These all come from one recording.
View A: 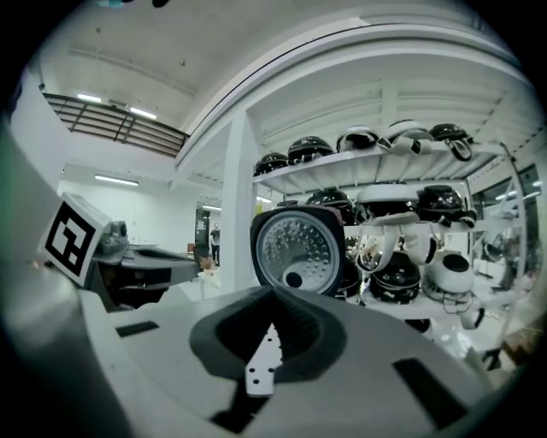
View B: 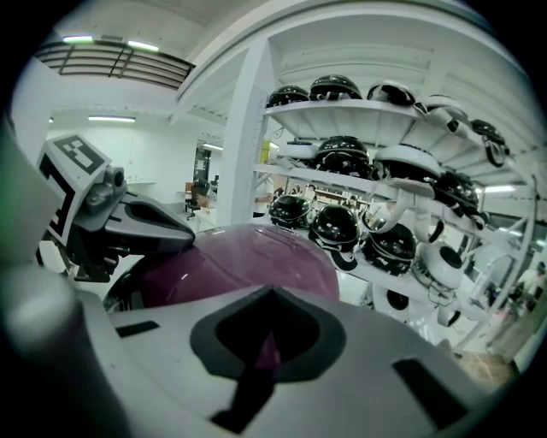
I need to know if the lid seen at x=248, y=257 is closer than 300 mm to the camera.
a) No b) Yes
b)
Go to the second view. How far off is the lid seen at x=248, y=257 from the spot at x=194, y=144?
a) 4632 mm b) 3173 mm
a)
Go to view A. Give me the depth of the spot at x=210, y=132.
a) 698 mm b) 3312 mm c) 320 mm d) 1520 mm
d)
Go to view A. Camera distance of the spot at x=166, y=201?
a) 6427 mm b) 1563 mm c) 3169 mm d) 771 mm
c)
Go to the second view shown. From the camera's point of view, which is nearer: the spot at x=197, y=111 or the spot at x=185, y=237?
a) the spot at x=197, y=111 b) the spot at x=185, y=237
b)
